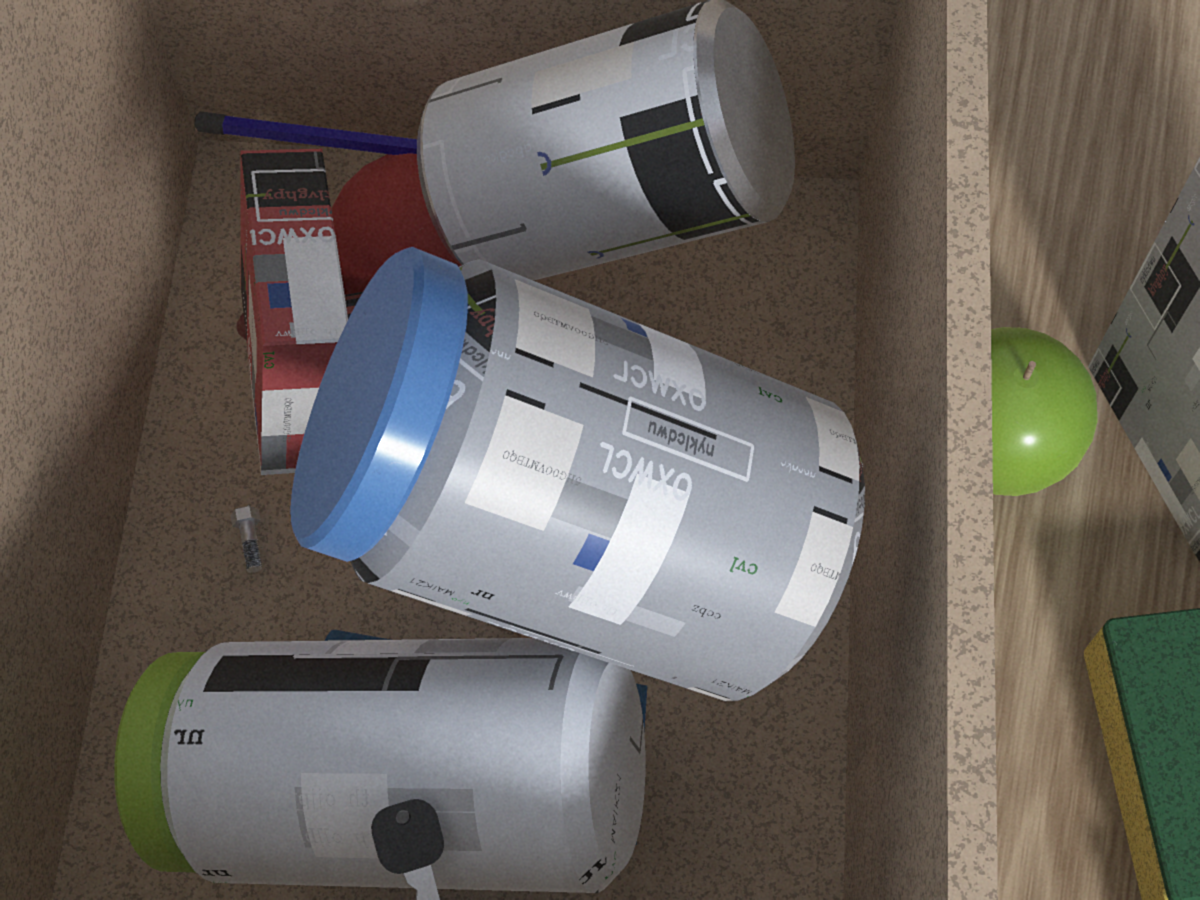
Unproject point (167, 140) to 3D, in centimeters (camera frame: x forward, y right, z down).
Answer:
(72.4, -17.1, -12.2)

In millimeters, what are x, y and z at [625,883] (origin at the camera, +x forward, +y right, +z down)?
(645, 9, 152)

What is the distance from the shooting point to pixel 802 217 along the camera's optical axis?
2.475 feet

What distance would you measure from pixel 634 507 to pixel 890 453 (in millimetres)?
162

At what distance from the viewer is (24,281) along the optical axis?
576 millimetres

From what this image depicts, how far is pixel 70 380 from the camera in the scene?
0.626m

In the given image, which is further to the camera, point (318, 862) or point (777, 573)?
point (318, 862)

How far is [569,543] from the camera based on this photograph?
45.4cm

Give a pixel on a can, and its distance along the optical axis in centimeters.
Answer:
[610, 145], 58.1 centimeters

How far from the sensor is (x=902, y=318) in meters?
0.586

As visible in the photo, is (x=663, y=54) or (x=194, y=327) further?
(x=194, y=327)

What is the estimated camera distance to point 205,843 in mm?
524

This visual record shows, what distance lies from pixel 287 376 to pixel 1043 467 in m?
0.275

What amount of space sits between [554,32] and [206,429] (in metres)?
0.204

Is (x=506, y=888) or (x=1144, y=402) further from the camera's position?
(x=1144, y=402)

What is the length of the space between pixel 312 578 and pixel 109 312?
0.404 ft

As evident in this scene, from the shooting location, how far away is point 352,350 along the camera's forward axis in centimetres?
48.9

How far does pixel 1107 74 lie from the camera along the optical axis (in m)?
0.786
